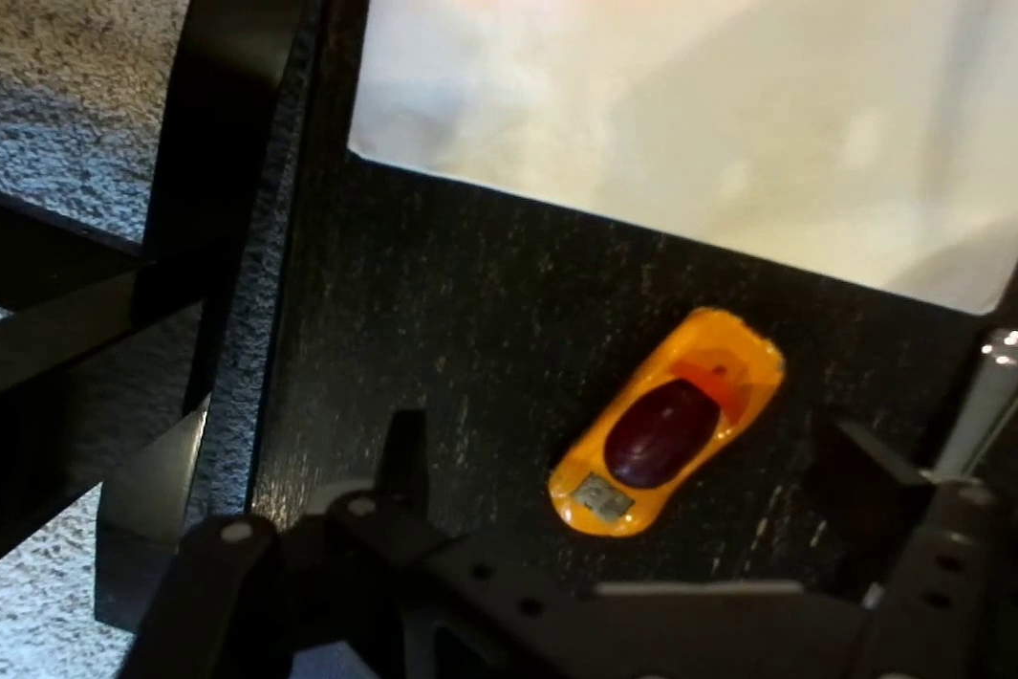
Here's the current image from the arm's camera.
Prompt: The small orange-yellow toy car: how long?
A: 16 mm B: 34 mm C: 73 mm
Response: C

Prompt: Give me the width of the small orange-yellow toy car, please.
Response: 28 mm

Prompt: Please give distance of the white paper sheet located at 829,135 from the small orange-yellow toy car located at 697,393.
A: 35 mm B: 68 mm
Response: B

